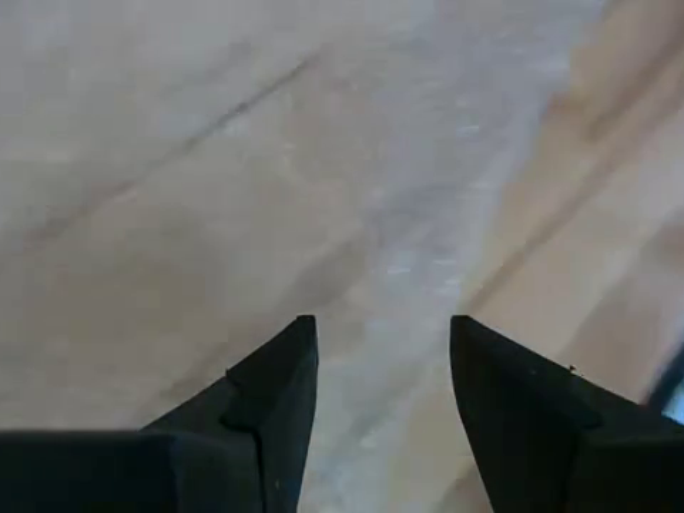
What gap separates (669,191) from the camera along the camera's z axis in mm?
216

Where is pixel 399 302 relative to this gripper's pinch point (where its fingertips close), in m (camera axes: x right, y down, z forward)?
(0.008, -0.005, 0.039)

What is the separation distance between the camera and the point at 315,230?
5.35 inches

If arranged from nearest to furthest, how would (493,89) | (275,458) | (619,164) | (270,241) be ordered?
(275,458) < (270,241) < (493,89) < (619,164)

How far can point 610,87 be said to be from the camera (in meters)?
0.20

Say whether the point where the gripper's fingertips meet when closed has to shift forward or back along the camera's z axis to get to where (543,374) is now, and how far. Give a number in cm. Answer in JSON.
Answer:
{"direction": "back", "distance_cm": 3.5}

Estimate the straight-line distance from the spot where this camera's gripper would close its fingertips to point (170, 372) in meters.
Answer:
0.06

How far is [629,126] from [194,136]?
0.19 meters

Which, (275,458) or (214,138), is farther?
(214,138)

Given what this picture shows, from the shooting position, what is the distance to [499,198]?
6.63 inches

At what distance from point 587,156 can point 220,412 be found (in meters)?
0.19

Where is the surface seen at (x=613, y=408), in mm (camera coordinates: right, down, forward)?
(38, 21, 64)

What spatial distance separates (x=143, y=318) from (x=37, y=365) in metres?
0.02

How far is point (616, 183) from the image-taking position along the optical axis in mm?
199

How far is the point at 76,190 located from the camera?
0.11 m

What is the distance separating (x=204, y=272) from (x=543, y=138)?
0.453ft

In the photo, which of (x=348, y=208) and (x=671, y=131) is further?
(x=671, y=131)

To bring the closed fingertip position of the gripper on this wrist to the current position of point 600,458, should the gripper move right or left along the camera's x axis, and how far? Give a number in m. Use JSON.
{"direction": "right", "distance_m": 0.019}

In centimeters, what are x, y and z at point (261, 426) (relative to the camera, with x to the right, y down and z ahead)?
(-1.0, 2.2, 5.9)

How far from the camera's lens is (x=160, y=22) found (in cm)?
11.8

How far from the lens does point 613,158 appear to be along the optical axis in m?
0.20

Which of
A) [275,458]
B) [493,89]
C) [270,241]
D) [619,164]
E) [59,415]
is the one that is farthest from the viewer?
[619,164]

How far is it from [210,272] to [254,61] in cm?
6.0

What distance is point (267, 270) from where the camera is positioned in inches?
5.09

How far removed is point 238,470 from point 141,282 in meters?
0.08

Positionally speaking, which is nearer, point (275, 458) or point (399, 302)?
point (275, 458)

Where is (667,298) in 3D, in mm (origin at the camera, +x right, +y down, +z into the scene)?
(154, 20, 214)
